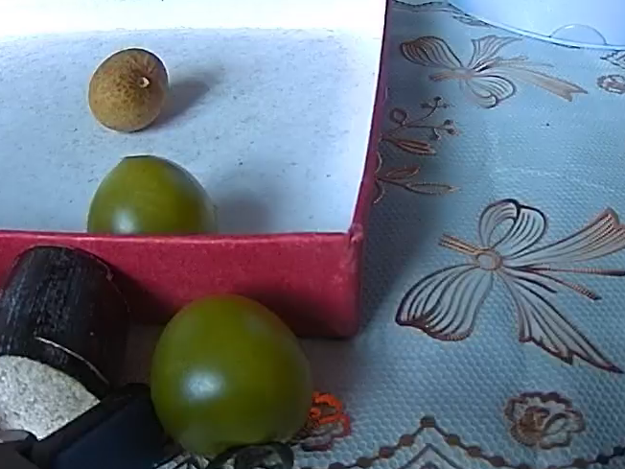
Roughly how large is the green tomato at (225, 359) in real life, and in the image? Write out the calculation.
Real size ≈ 3.0 cm
Edge pixels: (213, 297), (243, 445)
Size in the image = sqrt((243 - 213)^2 + (445 - 297)^2) = 151 px
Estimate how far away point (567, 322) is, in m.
0.181
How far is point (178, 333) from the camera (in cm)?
13.3
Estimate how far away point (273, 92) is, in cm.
27.0
